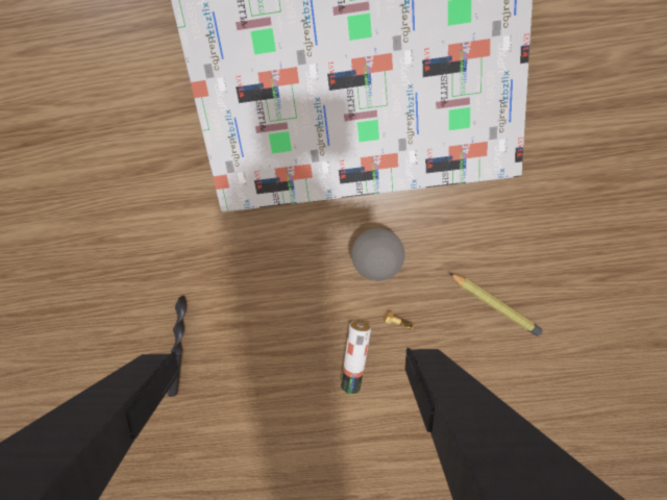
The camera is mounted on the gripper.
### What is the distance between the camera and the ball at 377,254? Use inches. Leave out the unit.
8.6

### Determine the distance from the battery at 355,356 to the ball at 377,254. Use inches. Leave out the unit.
4.0

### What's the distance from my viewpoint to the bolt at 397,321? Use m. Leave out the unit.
0.271

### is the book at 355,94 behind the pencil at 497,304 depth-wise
No.

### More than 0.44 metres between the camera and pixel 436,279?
No.

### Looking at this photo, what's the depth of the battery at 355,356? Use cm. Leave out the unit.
27.0

